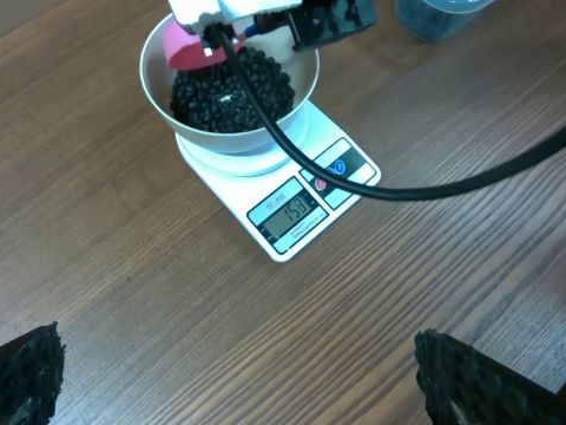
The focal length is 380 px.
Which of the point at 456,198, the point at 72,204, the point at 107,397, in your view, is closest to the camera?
the point at 107,397

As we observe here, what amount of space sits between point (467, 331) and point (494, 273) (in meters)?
0.07

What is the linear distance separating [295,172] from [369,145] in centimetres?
10.3

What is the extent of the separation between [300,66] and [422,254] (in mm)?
229

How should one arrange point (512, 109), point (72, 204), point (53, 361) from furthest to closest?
point (512, 109) > point (72, 204) > point (53, 361)

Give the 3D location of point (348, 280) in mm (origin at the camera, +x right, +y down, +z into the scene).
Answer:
(65, 68, 392)

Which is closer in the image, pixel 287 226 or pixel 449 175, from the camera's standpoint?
pixel 287 226

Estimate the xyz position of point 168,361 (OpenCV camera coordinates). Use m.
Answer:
(-0.108, 0.141, 0.351)

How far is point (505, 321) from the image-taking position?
39.1 cm

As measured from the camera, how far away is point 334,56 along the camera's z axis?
493 mm

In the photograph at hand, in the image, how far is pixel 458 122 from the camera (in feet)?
1.54

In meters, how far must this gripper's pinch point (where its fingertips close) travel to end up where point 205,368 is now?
0.29

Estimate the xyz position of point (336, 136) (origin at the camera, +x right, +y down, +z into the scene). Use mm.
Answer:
(57, -83, 424)

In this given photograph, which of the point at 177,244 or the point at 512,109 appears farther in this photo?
the point at 512,109

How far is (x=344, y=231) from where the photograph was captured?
0.41m

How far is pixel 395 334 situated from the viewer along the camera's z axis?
0.38m

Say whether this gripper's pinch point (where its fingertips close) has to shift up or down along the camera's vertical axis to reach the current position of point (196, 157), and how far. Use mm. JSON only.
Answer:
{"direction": "up", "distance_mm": 91}

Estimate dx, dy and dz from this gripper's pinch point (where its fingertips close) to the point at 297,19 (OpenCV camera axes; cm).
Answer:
(1.9, -15.8, 15.2)

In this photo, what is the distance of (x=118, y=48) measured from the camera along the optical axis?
477 millimetres

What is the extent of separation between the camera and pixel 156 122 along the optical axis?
44.1 cm

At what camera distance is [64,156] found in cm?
41.7

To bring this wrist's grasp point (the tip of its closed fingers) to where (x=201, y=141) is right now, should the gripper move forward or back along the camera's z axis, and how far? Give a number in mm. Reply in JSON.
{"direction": "forward", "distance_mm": 231}

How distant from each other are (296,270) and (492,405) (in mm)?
318

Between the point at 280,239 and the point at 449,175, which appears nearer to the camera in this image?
the point at 280,239

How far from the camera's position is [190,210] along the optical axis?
40.5 centimetres

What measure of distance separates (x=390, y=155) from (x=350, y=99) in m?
0.09

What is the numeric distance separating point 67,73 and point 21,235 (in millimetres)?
214
